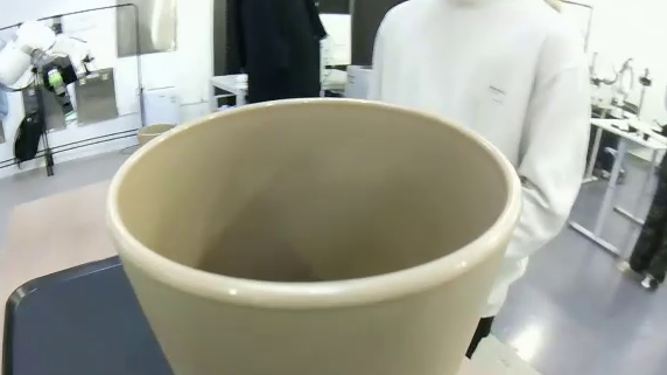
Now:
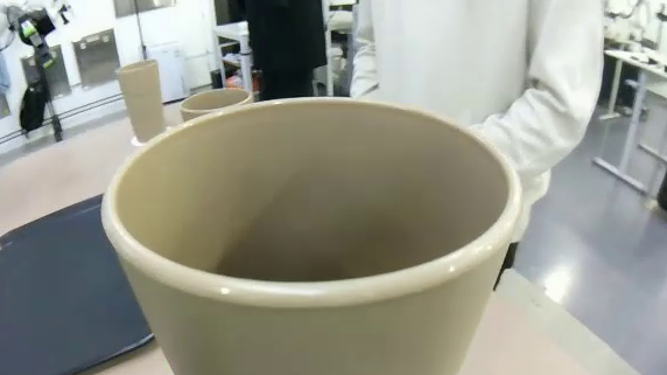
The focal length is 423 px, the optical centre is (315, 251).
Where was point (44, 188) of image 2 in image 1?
[63, 237]
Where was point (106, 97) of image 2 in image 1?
[100, 136]
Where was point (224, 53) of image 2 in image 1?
[219, 104]
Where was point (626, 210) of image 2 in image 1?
[599, 272]
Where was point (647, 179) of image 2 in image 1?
[621, 241]
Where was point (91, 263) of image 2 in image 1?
[122, 321]
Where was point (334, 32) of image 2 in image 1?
[327, 91]
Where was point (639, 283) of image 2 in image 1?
[610, 344]
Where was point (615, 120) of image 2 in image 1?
[592, 184]
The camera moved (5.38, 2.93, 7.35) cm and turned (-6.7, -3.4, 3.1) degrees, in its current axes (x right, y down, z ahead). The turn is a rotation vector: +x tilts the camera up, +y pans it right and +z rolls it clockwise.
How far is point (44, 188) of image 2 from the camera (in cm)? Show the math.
In image 1: (63, 237)
Lens distortion: too large to triangulate
Depth by eye: about 67.0 cm
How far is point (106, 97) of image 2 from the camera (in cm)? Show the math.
In image 1: (100, 136)
Lens distortion: too large to triangulate
Depth by eye: about 347.0 cm
